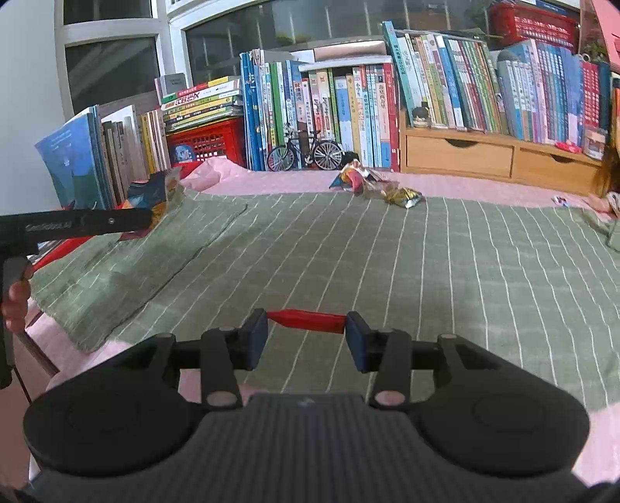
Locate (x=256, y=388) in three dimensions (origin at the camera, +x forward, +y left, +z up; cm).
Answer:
(18.7, 3.6, -10.2)

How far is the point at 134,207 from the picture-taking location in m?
0.21

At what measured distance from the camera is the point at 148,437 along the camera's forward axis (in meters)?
0.04

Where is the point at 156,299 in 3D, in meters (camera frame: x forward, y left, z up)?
(0.282, 0.166, -0.058)

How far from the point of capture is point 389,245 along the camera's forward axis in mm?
320

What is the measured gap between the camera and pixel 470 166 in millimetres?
501

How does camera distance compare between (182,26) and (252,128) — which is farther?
(182,26)

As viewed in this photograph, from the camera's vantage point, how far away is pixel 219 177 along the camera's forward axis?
63.8 centimetres

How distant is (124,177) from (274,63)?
0.42m

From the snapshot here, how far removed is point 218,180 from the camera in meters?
0.64

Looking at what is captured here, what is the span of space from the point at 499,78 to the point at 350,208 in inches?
17.59

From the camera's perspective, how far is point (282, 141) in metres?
0.63

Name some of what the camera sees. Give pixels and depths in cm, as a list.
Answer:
- red strip (305,320): 13.2 cm
- bed (388,255): 30.5 cm

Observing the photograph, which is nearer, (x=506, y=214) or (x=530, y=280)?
(x=530, y=280)

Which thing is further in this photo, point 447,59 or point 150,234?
point 447,59

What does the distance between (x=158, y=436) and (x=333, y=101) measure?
64.1 cm

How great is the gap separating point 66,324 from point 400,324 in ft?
1.22

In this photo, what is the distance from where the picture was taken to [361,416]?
50 millimetres
